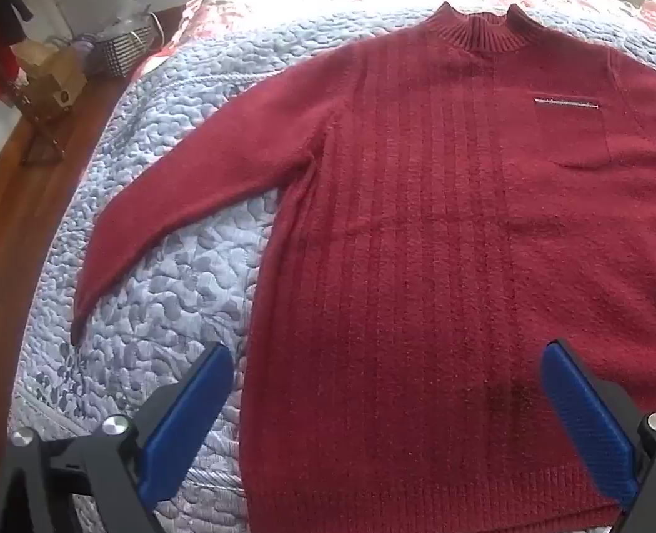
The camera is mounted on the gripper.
Estimate depth: the spot at 222,457. Report lengths in cm. 29.9
Judge whether the spot at 412,432 lies more than 20 centimeters away from the camera. yes
Give the depth of the spot at 205,497 relative to the camera. Report lengths in cm. 28.5
What's the depth to the spot at 506,442? Report lengths in cm. 26.2
What's the camera depth reading for the spot at 478,412? Report lengths in cm. 27.1
Can you measure the spot at 412,432 to the spot at 478,412? Report lengths in cm. 5.4
The spot at 554,267 or the spot at 451,61, which one's closer? spot at 554,267
